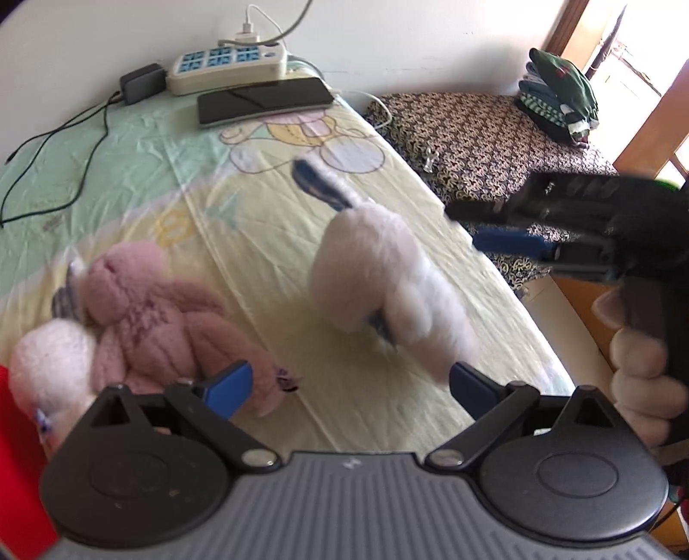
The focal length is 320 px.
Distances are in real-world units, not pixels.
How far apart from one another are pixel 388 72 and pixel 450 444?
75.5 centimetres

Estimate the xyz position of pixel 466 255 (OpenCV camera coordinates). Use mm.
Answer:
(98, -28, 274)

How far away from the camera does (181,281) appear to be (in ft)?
0.60

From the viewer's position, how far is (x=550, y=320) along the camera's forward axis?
120.2 cm

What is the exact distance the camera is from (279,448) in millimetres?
178

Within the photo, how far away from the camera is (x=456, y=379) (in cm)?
12.7

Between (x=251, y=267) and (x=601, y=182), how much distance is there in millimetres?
226

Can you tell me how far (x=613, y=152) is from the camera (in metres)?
0.88

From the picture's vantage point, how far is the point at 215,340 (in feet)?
0.56

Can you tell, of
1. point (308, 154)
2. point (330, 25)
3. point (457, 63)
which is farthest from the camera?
point (457, 63)

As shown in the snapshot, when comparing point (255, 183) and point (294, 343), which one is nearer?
point (294, 343)

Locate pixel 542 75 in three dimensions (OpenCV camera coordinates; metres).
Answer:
(0.519, -0.587, 0.634)

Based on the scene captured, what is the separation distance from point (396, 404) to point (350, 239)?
0.12 metres

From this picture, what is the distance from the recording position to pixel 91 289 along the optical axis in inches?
5.86

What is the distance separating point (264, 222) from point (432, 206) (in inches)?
6.17

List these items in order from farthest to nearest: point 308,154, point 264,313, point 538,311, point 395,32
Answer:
point 538,311
point 395,32
point 308,154
point 264,313

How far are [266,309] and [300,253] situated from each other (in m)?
0.05

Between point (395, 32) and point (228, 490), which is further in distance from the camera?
point (395, 32)

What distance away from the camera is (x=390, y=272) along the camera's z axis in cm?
16.1

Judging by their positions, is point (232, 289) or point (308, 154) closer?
point (232, 289)

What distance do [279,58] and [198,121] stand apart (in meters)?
0.14

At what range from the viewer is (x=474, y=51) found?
64.9 centimetres

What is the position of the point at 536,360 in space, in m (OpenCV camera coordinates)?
(0.152, 0.062, 0.235)
